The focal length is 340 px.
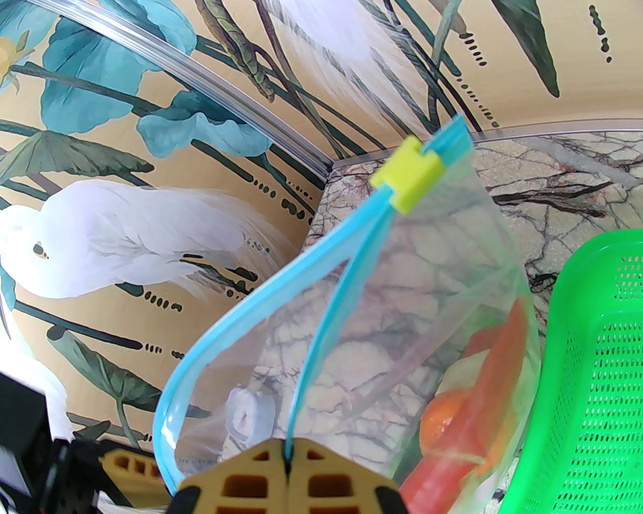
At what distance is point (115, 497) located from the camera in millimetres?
158

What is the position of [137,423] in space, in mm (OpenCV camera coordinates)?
(-288, 307, 530)

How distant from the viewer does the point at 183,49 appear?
50.0cm

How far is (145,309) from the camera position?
54.4 centimetres

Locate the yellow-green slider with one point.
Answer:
[409,181]

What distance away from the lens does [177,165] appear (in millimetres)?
566

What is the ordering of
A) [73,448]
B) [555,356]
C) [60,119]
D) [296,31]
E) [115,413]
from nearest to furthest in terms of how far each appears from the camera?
[73,448], [555,356], [296,31], [60,119], [115,413]

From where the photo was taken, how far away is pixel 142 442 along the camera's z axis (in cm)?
53.3

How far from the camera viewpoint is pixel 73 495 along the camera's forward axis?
4.93 inches

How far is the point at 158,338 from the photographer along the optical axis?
55.8 cm

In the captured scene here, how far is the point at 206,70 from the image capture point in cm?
54.4

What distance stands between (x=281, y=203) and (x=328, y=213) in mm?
118

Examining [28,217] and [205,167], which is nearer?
[28,217]

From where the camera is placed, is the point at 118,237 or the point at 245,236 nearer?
the point at 118,237

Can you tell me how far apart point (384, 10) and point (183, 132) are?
16.09 inches

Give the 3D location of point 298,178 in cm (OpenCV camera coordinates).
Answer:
(1.7, -17.6, 71.7)

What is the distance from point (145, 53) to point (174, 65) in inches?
2.48

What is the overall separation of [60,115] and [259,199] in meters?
0.43
